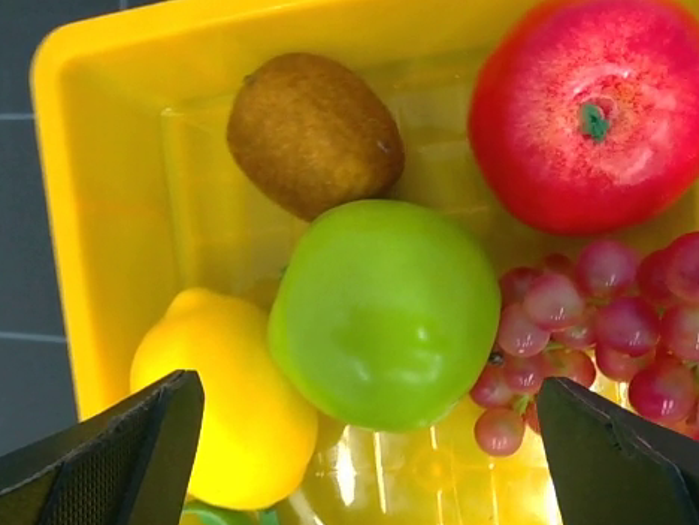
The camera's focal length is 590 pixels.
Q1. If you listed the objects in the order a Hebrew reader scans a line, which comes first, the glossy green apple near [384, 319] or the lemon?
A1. the glossy green apple

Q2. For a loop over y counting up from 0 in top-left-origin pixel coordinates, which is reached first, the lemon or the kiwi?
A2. the kiwi

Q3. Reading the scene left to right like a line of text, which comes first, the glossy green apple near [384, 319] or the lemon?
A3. the lemon

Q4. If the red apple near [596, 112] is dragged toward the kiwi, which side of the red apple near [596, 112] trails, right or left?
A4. right

